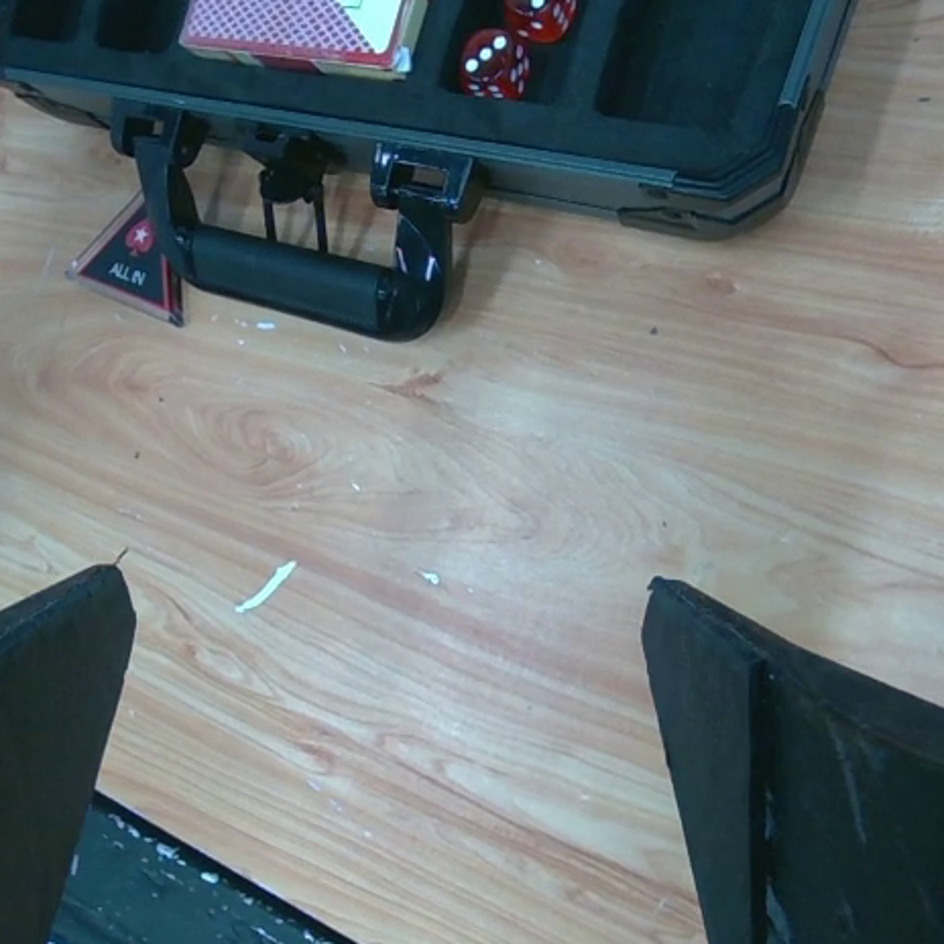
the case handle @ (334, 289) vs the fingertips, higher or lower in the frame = higher
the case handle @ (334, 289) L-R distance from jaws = 2.5 centimeters left
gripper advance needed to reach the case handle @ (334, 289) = 17.6 centimeters
